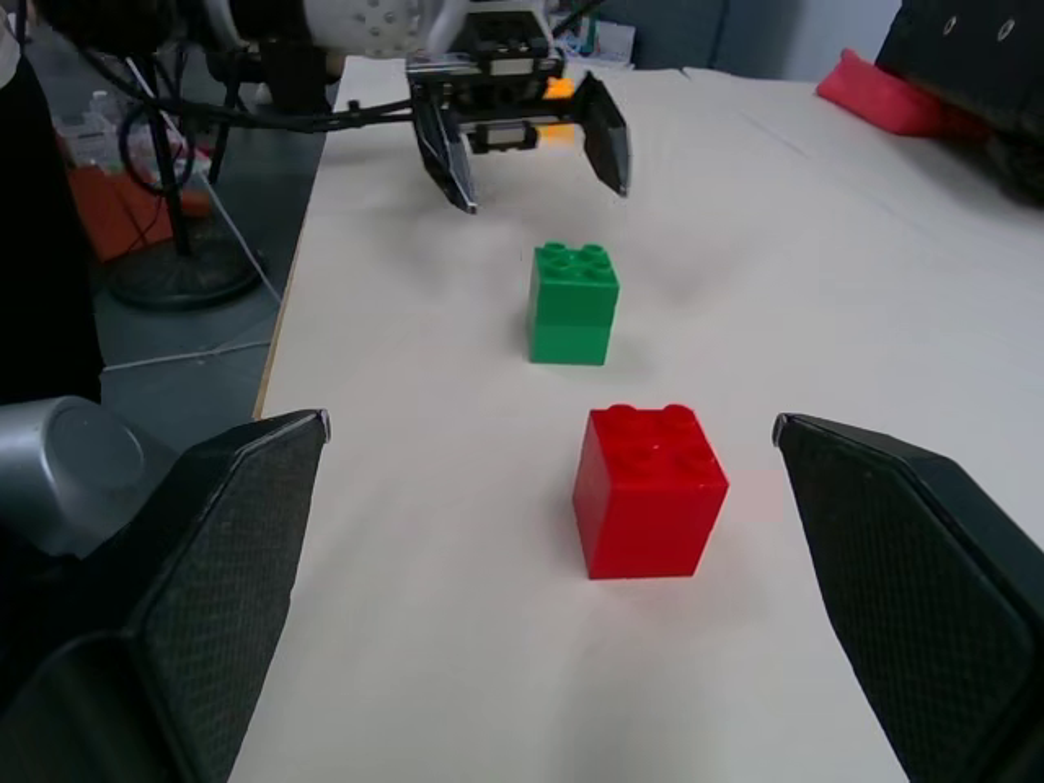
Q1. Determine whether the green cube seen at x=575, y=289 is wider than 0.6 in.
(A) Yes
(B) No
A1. A

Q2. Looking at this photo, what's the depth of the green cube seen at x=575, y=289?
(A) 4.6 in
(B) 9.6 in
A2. B

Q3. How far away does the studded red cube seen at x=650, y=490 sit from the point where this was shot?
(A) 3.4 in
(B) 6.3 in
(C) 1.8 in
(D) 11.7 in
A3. B

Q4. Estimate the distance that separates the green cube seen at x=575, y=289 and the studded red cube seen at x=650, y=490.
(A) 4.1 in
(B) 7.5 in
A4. A

